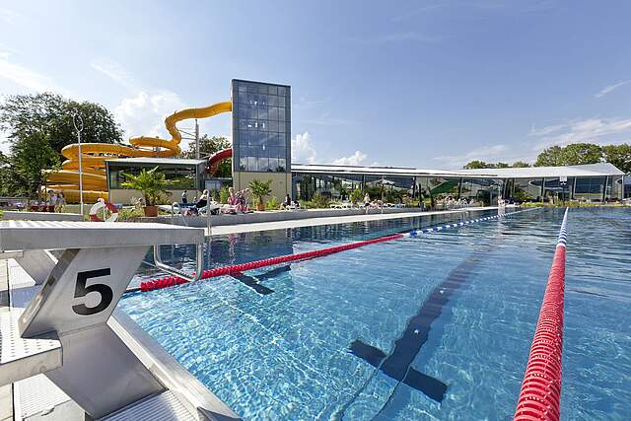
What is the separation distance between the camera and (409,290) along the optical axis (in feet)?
17.8

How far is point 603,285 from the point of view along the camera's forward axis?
559 centimetres

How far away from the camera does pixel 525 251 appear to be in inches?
344

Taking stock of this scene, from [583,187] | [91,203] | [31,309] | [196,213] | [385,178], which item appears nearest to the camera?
[31,309]

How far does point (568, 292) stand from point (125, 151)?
3055 cm

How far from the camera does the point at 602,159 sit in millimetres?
52656

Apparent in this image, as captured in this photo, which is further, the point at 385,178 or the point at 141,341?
the point at 385,178

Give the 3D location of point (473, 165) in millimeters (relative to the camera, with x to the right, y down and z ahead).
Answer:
(35985, -10313, 66438)

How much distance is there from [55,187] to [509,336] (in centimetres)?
2849

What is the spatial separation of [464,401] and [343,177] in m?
28.0

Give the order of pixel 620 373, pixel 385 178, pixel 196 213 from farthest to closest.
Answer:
pixel 385 178
pixel 196 213
pixel 620 373

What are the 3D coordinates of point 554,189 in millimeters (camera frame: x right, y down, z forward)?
(31967, -2768, 39062)

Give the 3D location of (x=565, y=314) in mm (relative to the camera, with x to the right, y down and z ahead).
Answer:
(3729, 1545, 4359)

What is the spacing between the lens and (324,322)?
4.07 meters

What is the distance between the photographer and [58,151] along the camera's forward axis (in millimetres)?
34094

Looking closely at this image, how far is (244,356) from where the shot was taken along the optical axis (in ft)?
10.6

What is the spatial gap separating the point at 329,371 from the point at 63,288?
239 centimetres

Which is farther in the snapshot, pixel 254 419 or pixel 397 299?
pixel 397 299

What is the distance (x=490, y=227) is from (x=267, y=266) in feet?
42.6

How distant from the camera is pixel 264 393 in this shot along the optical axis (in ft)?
8.68

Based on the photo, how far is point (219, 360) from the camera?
3154mm

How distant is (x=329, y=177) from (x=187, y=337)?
26.9 m

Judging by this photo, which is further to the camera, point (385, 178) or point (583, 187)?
point (583, 187)
